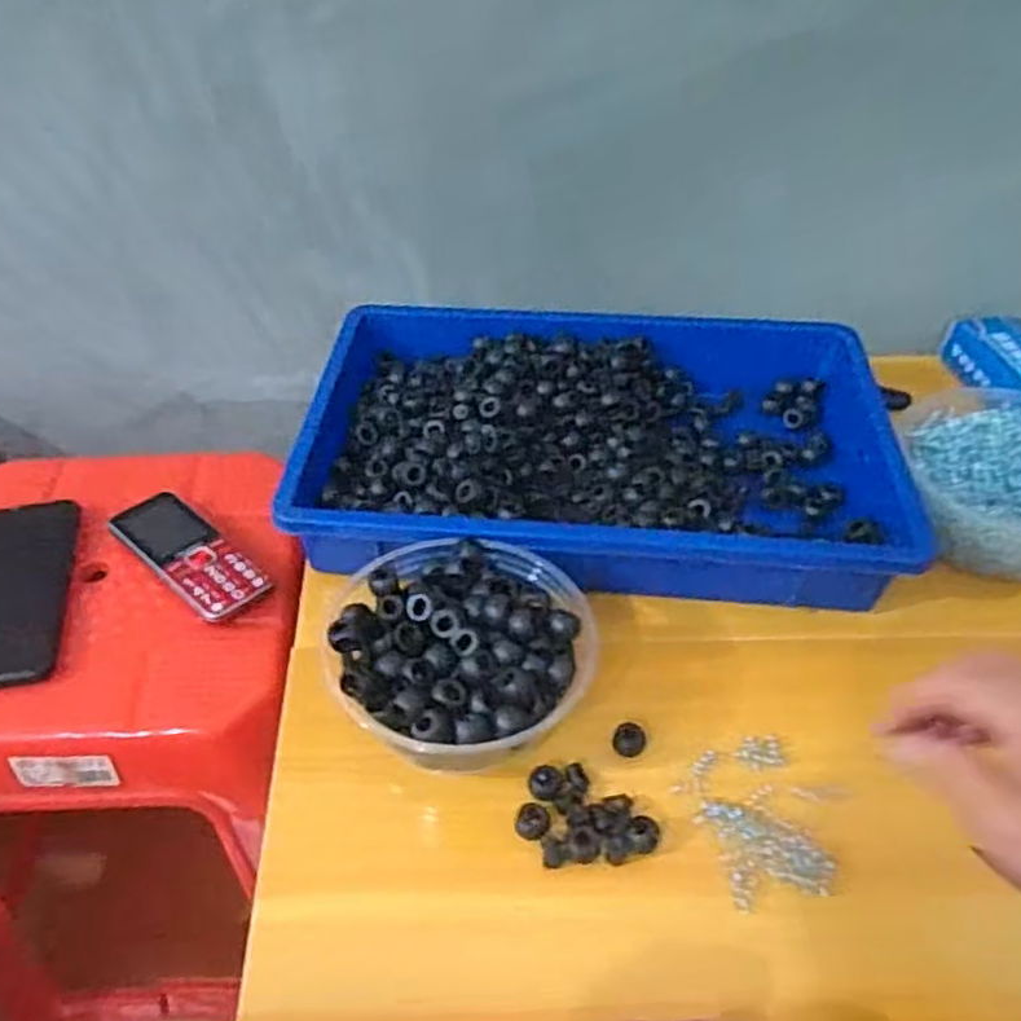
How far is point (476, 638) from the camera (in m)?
0.411
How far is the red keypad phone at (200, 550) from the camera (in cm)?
57.4
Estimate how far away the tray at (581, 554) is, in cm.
55.4
